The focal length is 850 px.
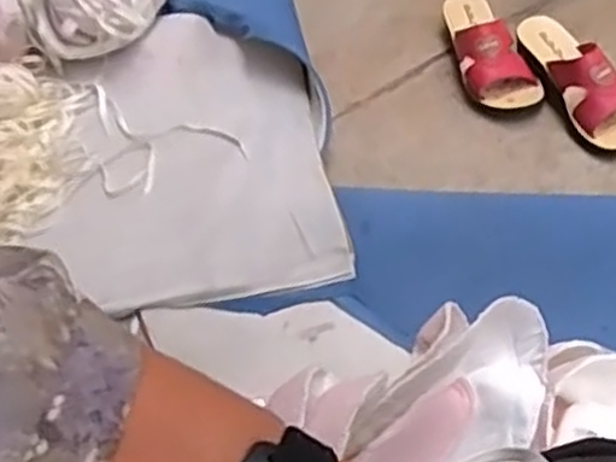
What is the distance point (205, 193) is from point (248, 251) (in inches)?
4.39

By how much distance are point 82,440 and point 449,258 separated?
26.95 inches

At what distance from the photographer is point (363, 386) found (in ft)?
1.612

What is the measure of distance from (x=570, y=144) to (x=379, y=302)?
311 mm

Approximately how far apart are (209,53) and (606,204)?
59.4 centimetres

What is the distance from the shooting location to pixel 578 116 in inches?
38.66

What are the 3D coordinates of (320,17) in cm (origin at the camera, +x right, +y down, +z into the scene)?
(2.4, -30.6, 124.6)

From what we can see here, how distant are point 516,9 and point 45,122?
65.1cm

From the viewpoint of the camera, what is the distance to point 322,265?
0.967 metres

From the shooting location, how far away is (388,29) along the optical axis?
1203 millimetres

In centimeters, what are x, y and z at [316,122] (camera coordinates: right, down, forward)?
(1.6, -13.1, 104.7)

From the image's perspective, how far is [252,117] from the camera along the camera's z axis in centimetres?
111.3

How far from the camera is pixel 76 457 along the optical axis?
27.9cm

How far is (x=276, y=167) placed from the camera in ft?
3.390

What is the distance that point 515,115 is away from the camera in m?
1.035

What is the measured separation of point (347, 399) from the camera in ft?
1.588

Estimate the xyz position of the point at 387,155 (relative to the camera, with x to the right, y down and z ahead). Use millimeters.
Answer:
(103, -95, 1062)
